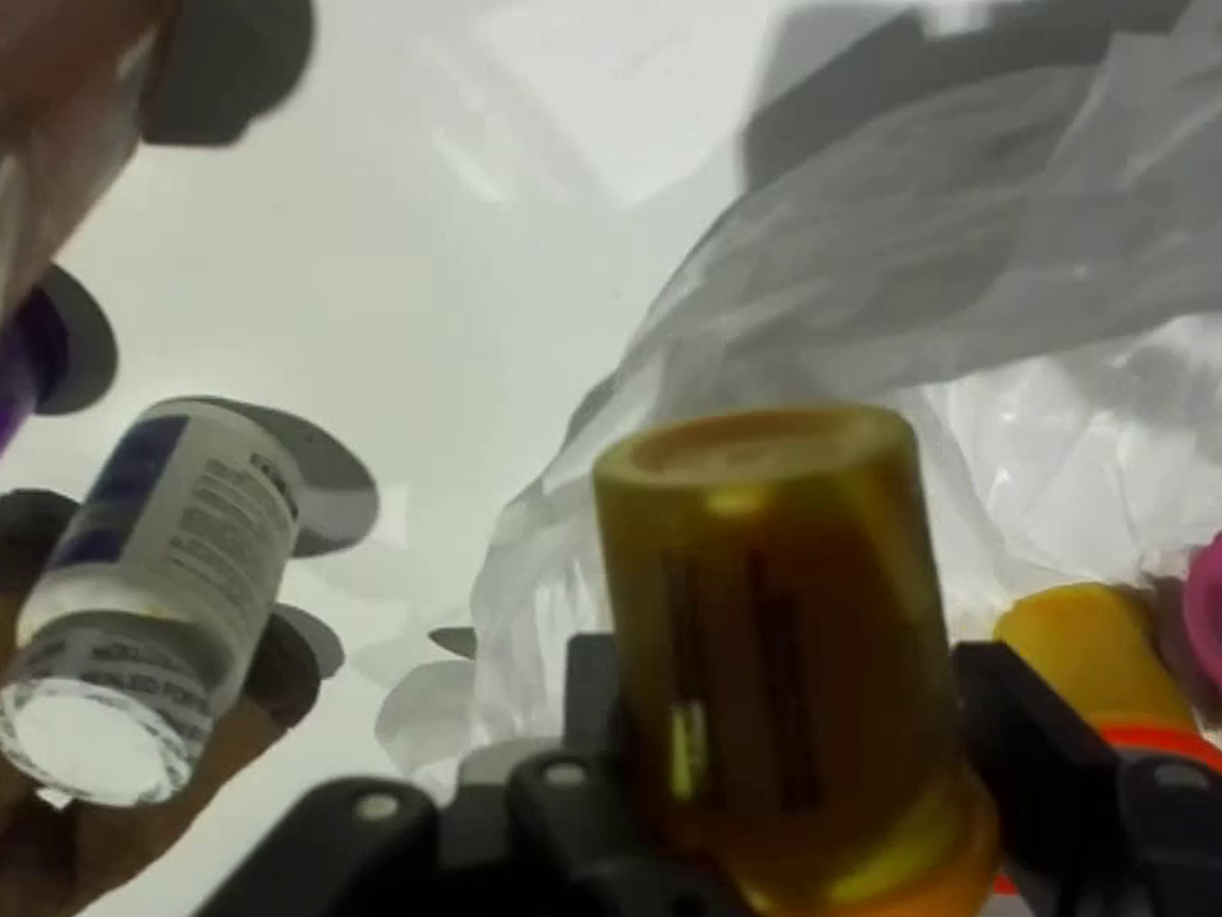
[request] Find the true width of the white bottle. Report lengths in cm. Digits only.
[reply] 4.4
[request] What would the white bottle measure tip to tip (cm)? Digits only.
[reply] 9.0
